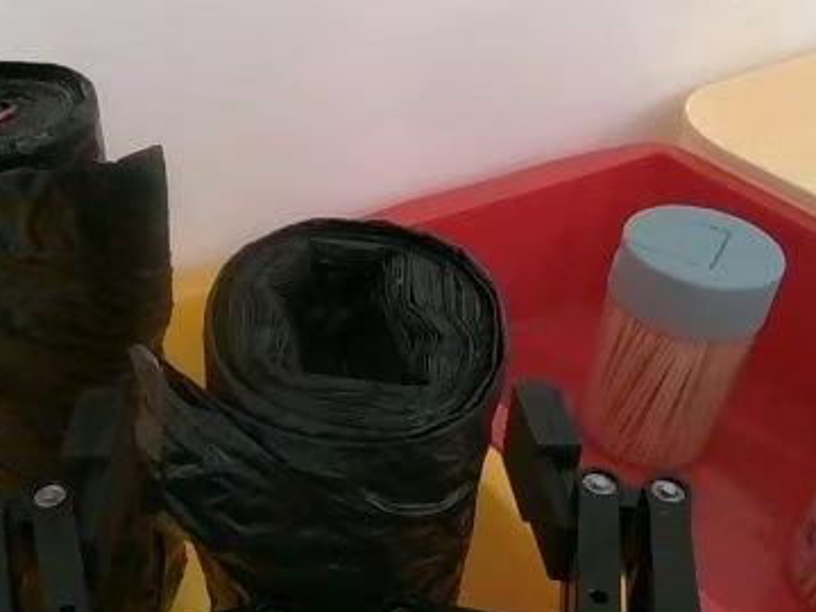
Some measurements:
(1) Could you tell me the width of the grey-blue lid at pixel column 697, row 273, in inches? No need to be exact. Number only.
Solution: 2
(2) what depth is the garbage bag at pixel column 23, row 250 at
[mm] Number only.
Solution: 156
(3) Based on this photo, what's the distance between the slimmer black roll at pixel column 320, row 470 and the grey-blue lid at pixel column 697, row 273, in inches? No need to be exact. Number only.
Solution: 8
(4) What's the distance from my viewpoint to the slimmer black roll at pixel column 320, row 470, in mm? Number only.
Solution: 113
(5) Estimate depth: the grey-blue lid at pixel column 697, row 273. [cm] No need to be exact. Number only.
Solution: 27
